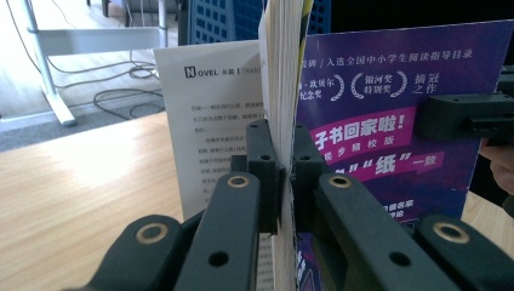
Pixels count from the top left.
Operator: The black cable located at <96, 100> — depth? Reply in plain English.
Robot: Roughly 63.3in from the viewpoint.
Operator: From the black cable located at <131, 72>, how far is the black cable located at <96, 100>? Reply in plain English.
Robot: I get 19.4in.
